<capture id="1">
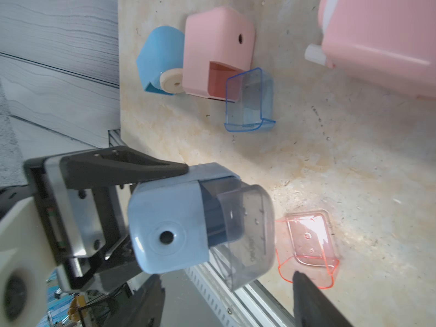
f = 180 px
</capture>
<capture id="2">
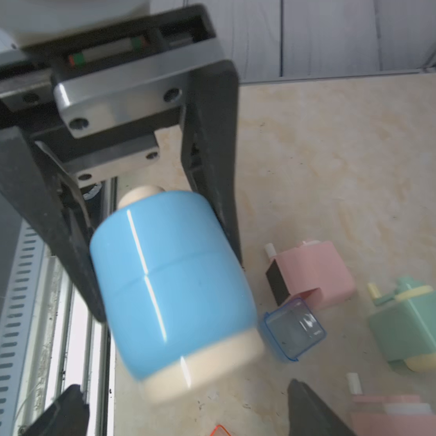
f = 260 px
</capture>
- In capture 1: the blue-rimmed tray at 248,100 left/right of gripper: right
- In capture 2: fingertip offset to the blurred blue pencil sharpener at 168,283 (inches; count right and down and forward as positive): [-0.3, -1.3, +0.6]
